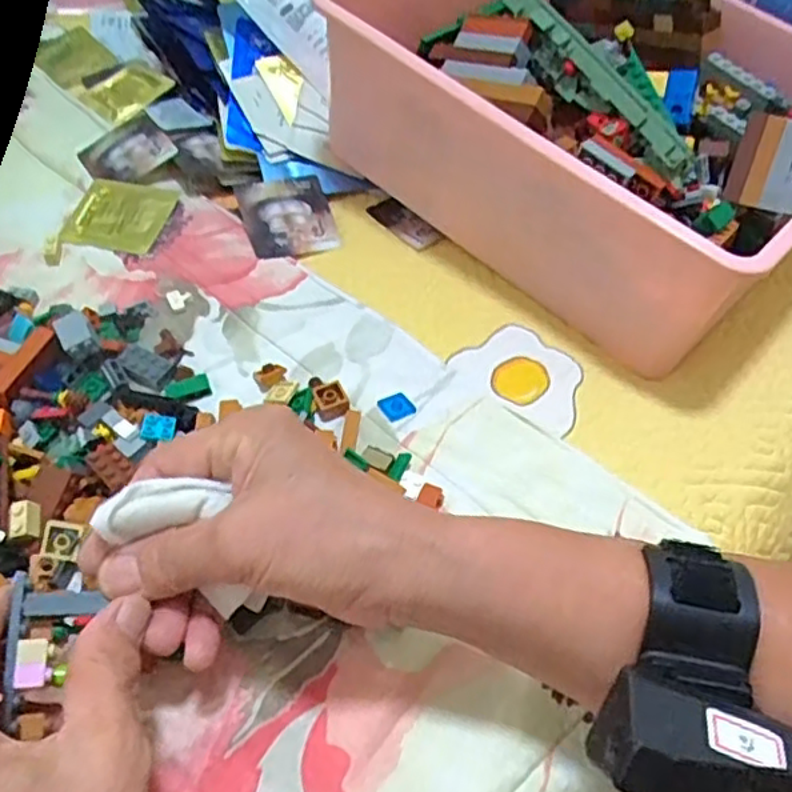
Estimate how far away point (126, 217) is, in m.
0.503
